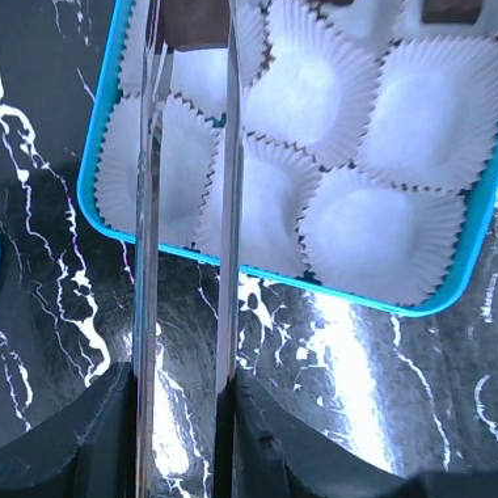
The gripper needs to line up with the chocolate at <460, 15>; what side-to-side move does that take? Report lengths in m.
0.128 m right
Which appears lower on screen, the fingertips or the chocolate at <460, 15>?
the fingertips
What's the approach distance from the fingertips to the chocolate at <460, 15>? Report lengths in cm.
approximately 18.0 cm
